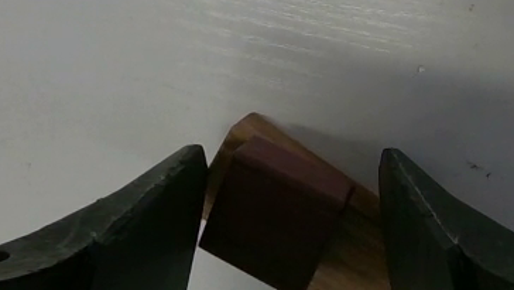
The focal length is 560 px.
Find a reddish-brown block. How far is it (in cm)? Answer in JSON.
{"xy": [278, 207], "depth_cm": 13.5}
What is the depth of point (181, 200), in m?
0.126
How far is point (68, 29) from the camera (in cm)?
16.9
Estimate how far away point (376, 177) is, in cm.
15.4
